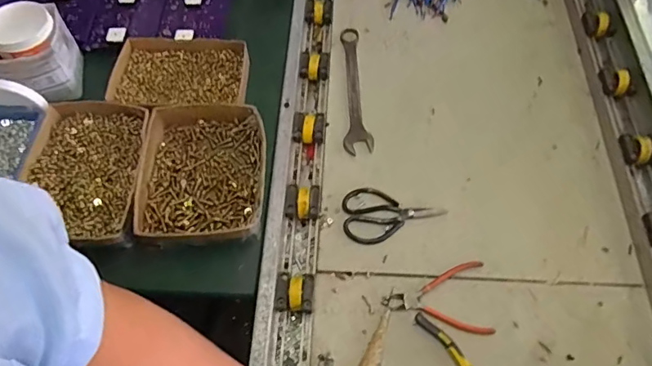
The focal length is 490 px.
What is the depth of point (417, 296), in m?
0.709
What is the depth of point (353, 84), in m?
0.903
